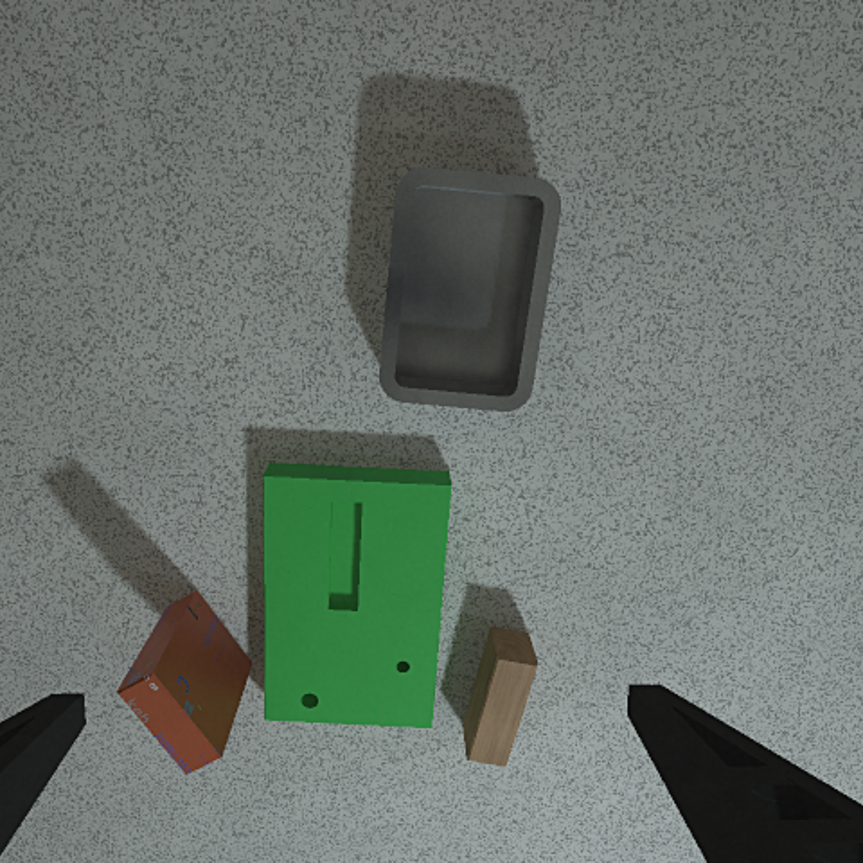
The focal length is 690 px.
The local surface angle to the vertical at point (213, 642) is 0 degrees.
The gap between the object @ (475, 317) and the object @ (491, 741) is 0.104 m.
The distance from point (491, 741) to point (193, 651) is 0.131 m.
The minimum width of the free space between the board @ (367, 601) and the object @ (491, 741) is 0.016 m.
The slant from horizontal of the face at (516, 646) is 90 degrees.
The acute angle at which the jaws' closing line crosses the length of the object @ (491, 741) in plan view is 78 degrees.
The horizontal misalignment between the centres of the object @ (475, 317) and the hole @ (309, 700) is 0.184 m.
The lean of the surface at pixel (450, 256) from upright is 90 degrees.
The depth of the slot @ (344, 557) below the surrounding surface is 0.005 m.
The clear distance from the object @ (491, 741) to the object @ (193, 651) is 0.099 m.
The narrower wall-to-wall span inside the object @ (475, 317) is 0.044 m.
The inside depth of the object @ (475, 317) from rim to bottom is 0.018 m.
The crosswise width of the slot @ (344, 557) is 0.012 m.
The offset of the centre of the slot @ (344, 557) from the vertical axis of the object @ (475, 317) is 0.114 m.
